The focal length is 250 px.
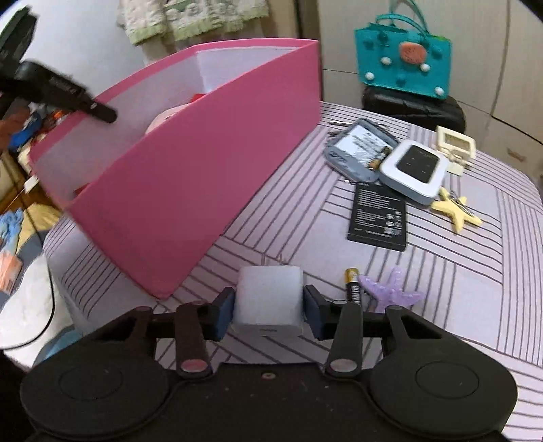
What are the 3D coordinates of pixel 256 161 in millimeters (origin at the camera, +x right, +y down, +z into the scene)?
(-9, -62, 207)

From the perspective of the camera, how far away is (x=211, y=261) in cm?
19.5

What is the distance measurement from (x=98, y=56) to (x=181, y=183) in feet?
4.74

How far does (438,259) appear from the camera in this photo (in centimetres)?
16.7

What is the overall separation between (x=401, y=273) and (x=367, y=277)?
2.8 cm

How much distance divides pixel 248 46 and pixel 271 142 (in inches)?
6.86

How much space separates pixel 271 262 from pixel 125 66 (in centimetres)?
151.7

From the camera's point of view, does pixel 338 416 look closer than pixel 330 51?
Yes

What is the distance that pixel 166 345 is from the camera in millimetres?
154

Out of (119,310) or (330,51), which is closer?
(119,310)

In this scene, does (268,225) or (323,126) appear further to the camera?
(323,126)

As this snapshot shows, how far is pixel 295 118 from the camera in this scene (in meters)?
0.24

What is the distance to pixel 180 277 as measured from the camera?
180 millimetres

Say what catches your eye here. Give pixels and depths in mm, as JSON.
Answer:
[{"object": "striped tablecloth", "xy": [424, 289], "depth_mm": 156}, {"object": "pink cardboard box", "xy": [204, 177], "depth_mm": 162}, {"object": "white cube-shaped plug adapter", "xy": [268, 303], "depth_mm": 123}]

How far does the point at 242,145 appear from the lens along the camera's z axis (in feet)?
0.59

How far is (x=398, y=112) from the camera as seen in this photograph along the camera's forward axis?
2.084ft

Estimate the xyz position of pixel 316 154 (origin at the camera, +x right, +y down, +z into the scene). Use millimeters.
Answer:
(52, -87, 259)

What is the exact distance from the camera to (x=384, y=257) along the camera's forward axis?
0.18 meters
